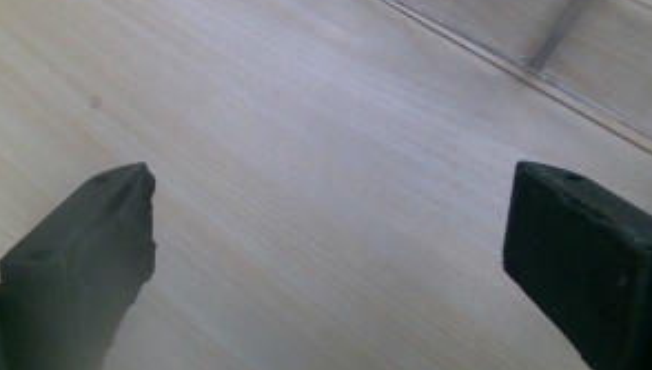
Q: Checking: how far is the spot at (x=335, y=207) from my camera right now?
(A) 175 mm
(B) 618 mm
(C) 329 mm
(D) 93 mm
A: A
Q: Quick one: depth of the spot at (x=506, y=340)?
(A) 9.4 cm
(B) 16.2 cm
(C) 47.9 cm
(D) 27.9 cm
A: B
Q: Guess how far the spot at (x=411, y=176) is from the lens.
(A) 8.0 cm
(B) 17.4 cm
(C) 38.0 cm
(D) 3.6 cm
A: B
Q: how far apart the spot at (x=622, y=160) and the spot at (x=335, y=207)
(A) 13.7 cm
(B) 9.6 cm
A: B
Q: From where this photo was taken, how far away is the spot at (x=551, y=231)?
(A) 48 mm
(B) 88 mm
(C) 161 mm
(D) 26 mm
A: B
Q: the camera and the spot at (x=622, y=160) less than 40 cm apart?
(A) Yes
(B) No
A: A
